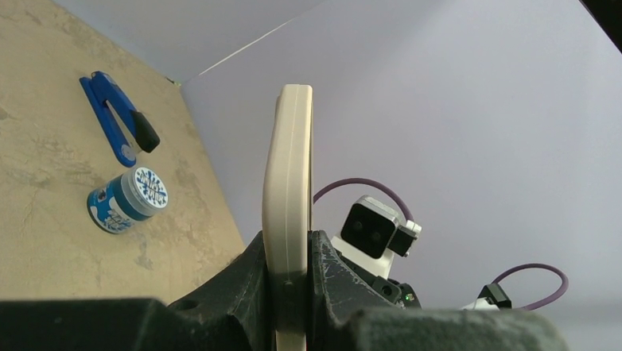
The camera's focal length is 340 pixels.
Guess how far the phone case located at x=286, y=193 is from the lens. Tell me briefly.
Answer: That's 9.2 centimeters.
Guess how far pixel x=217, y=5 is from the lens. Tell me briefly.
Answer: That's 74.8 centimeters.
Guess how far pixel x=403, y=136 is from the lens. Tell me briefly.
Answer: That's 79.2 centimeters.
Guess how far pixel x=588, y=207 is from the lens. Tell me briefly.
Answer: That's 69.0 centimeters.
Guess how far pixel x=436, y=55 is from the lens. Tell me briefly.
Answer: That's 80.3 centimeters.
